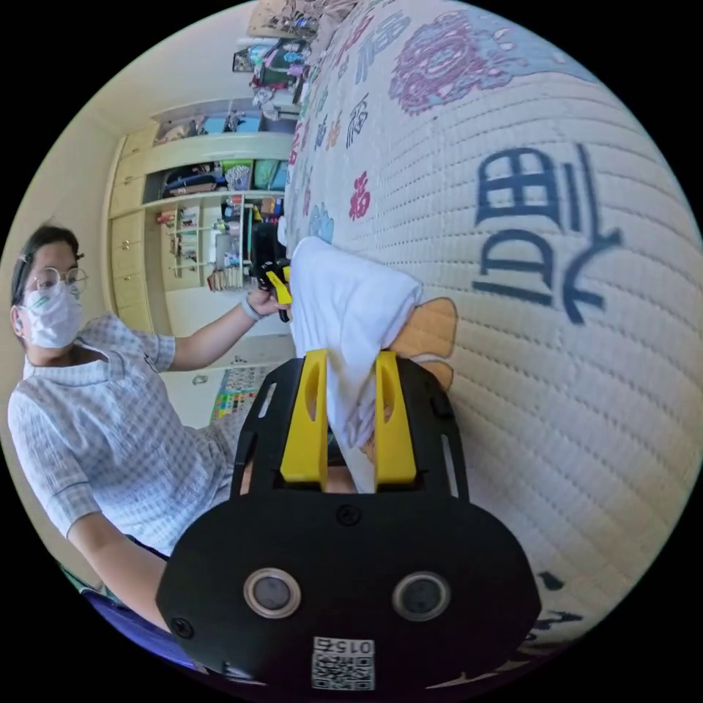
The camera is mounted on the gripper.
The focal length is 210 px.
What's the depth of the spot at pixel (x=460, y=425) in this frame? Answer in a sentence.

The spot at pixel (x=460, y=425) lies at roughly 9.2 cm from the camera.

How far into the scene is the spot at pixel (x=262, y=444), counting from the camera? Answer in a sentence.

The camera is separated from the spot at pixel (x=262, y=444) by 6.7 cm.

Which is closer: the spot at pixel (x=177, y=299), the spot at pixel (x=354, y=222)? Answer in a sentence.

Of the spot at pixel (x=177, y=299) and the spot at pixel (x=354, y=222), the shallower in depth is the spot at pixel (x=354, y=222).

What's the range from the camera to the spot at pixel (x=425, y=247)? Answer in a sentence.

The spot at pixel (x=425, y=247) appears at a camera distance of 10.1 cm.

Depth estimate for the spot at pixel (x=435, y=281), please. Answer in a sentence.

From the lens, the spot at pixel (x=435, y=281) is about 10.0 cm away.

